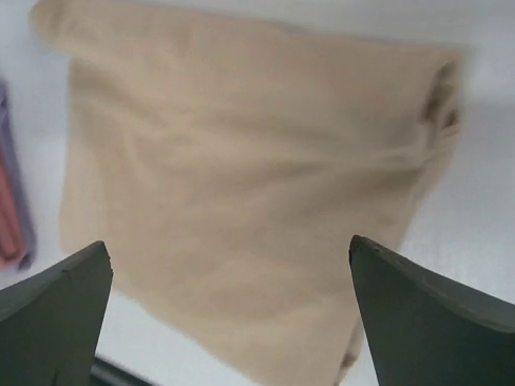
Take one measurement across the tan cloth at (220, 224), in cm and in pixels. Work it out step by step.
Actual size: about 26.2 cm
Edge pixels: (202, 345), (252, 20)
Size in pixels = sqrt((252 - 202)^2 + (345 - 20)^2) = 329 px
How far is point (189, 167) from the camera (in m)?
0.316
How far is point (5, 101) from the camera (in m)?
0.445
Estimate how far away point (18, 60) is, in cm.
41.8
